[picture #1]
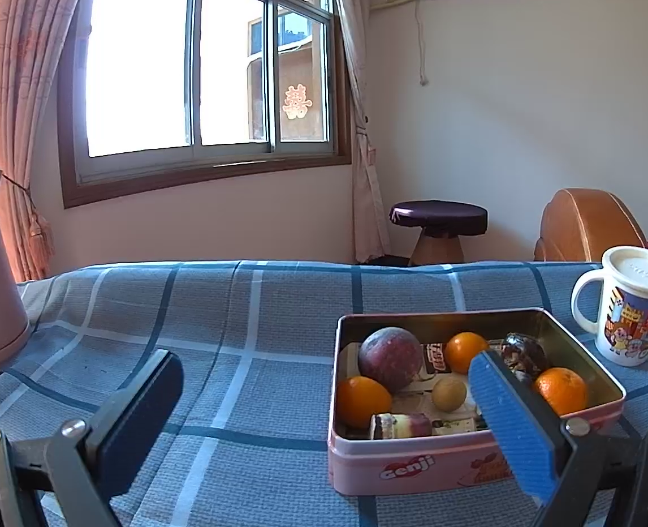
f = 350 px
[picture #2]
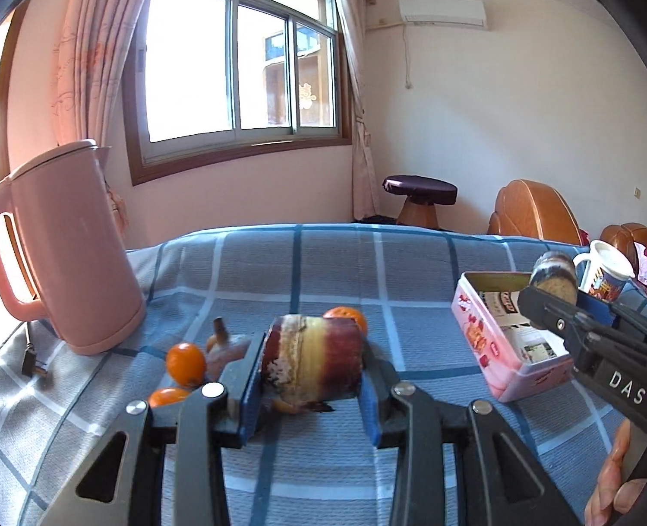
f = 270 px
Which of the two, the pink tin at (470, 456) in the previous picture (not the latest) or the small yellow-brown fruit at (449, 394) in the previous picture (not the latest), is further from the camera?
small yellow-brown fruit
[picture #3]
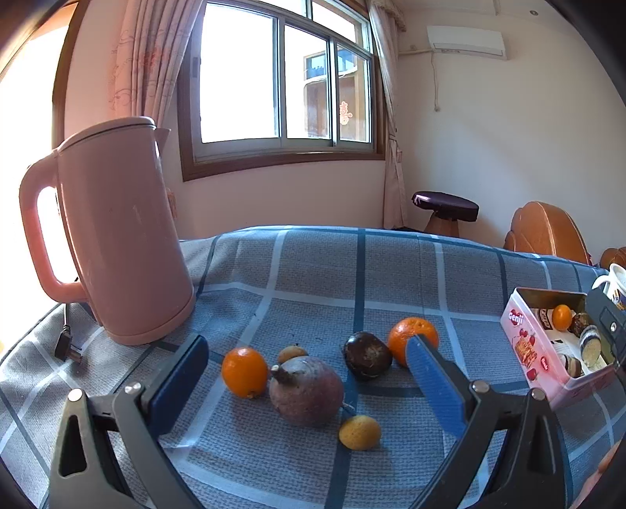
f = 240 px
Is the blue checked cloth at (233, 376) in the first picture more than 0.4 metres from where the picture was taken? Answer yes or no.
No
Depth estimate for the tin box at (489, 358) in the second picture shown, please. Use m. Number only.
0.196
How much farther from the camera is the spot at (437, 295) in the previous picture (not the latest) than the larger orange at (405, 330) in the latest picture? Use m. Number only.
0.124
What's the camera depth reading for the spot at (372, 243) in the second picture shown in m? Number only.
0.337
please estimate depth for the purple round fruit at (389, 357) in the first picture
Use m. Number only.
0.246
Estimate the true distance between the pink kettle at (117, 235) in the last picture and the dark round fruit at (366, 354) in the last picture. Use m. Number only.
0.243
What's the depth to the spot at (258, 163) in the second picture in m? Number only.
1.359
